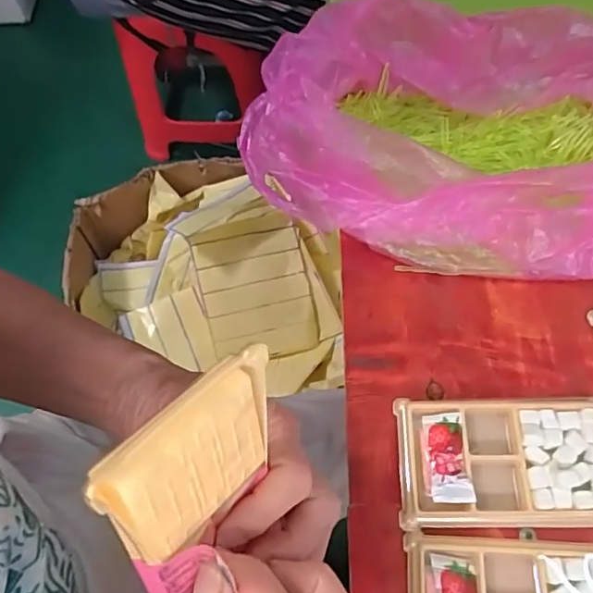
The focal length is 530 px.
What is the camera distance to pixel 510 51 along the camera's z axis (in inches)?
16.25

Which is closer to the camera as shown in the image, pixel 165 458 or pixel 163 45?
pixel 165 458

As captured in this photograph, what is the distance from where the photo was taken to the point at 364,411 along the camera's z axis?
352 mm

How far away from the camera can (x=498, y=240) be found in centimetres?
37.8

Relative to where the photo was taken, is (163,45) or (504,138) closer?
(504,138)

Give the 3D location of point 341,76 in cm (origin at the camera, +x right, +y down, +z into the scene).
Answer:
(3.5, -16.3, 39.7)

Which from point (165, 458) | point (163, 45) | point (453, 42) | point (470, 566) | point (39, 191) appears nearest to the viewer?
point (165, 458)

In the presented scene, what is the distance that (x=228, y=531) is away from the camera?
0.223 meters

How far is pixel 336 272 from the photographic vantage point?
3.073 feet

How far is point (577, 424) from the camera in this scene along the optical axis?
0.326 m

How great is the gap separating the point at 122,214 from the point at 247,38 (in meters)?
0.406

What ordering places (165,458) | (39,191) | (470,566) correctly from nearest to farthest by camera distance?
1. (165,458)
2. (470,566)
3. (39,191)

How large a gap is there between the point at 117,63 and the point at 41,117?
306mm

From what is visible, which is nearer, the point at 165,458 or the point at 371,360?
the point at 165,458

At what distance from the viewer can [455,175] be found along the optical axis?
0.370 m

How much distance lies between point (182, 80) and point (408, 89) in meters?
1.271

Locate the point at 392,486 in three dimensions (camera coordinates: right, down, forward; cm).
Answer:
(6.1, 11.9, 32.7)

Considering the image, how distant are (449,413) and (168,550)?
0.202 m

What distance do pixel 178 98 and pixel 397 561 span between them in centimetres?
154.6

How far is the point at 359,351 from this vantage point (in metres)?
0.373

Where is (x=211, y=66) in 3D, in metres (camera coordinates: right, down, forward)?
(-0.228, -0.626, 1.479)

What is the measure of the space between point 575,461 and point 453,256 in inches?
6.34

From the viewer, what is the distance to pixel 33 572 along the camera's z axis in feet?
0.786
